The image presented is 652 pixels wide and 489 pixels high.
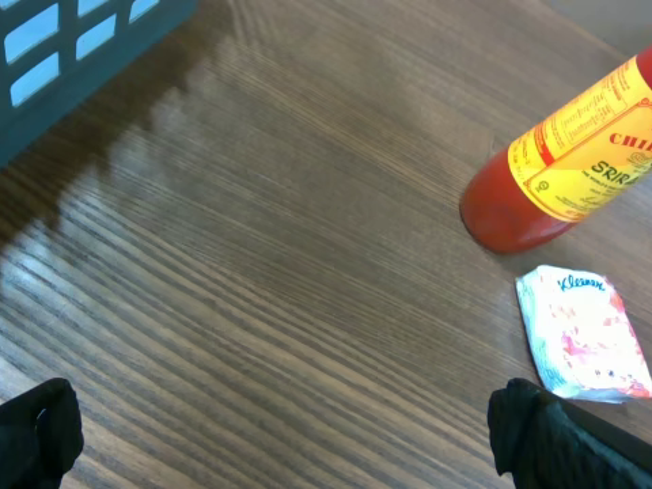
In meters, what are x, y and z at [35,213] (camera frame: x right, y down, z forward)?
(-0.134, -0.014, 0.193)

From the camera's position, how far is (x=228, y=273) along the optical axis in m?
0.22

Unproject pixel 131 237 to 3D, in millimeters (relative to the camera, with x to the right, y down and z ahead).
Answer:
(-94, -4, 206)

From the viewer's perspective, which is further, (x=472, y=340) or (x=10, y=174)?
(x=472, y=340)

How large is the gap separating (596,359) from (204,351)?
0.687ft

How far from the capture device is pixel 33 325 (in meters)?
0.17

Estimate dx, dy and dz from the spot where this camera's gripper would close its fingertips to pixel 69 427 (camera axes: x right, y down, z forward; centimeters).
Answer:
(-4.6, 0.5, -0.6)

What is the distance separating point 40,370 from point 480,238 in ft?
0.83

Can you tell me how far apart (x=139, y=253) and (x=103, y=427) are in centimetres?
7.8

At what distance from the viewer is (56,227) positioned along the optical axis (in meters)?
0.19

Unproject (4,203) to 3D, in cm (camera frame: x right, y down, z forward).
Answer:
(-14.7, -1.9, 18.9)

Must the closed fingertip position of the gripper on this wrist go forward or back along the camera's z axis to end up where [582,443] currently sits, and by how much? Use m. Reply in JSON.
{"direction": "back", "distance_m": 0.021}

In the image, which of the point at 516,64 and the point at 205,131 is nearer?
the point at 205,131

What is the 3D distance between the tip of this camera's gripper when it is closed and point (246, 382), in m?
0.11

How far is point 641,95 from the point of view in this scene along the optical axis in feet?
0.67

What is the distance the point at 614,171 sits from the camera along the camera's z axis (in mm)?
228

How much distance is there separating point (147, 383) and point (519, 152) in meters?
0.23

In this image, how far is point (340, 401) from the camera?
0.687 feet

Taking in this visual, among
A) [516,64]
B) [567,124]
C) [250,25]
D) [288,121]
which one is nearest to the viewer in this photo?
[567,124]

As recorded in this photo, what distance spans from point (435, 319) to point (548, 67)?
337 mm

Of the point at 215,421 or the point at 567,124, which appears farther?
the point at 567,124

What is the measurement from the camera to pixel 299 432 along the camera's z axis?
7.68 inches

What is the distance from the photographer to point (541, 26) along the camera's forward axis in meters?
0.49

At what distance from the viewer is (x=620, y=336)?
259mm

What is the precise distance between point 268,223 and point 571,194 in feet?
0.53

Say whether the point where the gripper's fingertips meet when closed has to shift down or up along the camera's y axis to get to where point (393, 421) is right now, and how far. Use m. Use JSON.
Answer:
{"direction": "down", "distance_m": 0.051}

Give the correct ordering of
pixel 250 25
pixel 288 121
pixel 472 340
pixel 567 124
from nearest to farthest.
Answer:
pixel 567 124
pixel 472 340
pixel 288 121
pixel 250 25
